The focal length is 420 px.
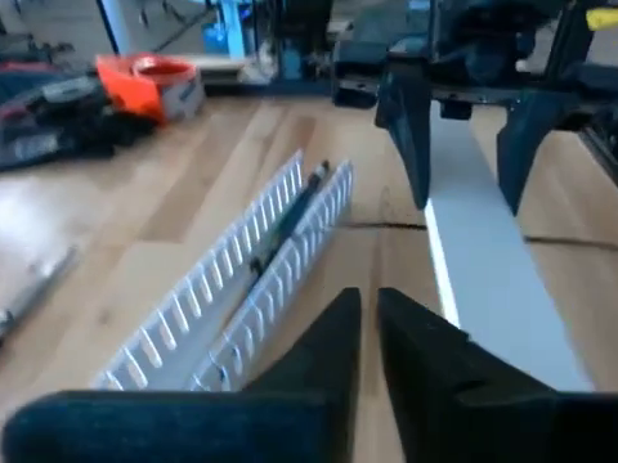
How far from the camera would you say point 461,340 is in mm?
73

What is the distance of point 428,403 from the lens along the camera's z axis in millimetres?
66

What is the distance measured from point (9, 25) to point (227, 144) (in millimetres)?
4587

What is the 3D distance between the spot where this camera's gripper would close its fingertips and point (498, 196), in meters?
0.166

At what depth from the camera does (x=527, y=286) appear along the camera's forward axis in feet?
0.579

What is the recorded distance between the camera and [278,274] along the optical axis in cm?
28.3

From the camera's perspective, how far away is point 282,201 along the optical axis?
376mm

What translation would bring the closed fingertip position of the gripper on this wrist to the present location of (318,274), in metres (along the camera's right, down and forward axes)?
(-0.007, 0.014, 0.221)

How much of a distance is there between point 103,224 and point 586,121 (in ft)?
1.331

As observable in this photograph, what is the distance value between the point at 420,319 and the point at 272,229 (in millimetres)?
280

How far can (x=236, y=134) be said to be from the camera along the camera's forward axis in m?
0.529

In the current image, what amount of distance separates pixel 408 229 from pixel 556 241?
0.124 meters

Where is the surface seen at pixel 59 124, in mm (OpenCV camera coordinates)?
(-303, -131, 518)

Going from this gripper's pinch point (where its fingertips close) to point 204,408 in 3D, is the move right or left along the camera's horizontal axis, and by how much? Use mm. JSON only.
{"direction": "left", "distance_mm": 24}

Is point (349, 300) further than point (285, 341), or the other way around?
point (285, 341)

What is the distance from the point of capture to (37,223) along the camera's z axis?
0.405 m

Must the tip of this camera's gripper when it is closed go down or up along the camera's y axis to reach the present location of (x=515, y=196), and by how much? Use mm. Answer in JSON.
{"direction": "up", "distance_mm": 41}

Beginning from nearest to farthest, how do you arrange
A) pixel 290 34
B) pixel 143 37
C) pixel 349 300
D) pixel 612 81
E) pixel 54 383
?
pixel 349 300, pixel 612 81, pixel 54 383, pixel 290 34, pixel 143 37

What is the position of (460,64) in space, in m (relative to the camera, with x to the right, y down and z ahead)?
(0.094, -0.103, 0.254)

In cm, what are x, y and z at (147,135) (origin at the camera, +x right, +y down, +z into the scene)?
(-20.5, -12.2, 53.9)

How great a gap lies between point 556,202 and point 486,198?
19.9 centimetres

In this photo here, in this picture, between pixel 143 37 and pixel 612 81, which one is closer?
pixel 612 81

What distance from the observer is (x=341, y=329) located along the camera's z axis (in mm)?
78

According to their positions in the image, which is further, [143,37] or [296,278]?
[143,37]

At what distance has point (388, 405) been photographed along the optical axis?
9.54 inches

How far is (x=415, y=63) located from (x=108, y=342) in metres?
0.274

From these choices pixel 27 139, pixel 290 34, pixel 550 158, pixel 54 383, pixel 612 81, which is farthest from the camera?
pixel 290 34
